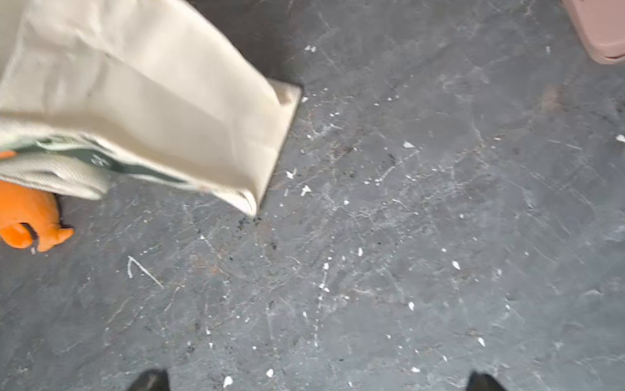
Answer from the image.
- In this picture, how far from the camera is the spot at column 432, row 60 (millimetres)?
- Estimated at 380 millimetres.
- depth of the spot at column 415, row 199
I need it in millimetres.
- Roughly 377 millimetres.
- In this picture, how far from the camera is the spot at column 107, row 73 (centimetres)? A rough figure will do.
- Maybe 26 centimetres.
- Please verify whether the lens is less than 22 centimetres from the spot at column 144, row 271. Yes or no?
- no
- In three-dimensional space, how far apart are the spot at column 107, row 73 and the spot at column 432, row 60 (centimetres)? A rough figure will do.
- Straight line: 27 centimetres.
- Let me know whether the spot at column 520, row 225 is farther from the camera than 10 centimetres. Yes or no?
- yes
